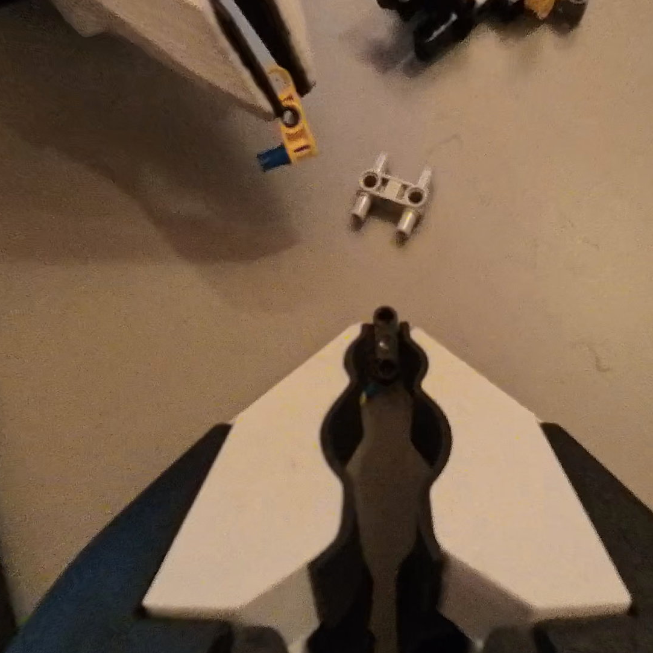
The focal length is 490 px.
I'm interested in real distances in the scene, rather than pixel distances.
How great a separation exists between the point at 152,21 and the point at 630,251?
143 mm

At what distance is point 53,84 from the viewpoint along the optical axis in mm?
211

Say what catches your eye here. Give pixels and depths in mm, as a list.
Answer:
- grey connector (391,196): 163 mm

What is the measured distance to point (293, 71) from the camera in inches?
5.30

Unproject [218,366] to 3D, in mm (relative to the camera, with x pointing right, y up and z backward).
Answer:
(-33, -14, -163)

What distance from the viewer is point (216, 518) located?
76 mm

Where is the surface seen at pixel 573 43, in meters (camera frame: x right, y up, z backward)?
(0.089, 0.099, -0.174)

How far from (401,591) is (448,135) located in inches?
5.89

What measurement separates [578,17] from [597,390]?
0.432ft

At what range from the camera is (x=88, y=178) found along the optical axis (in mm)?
195

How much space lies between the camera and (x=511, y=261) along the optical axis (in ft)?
0.507

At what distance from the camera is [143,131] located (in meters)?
0.197

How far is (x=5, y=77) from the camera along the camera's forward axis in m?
0.216

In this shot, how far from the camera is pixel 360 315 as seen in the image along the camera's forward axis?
6.27 inches

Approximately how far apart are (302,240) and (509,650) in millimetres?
140
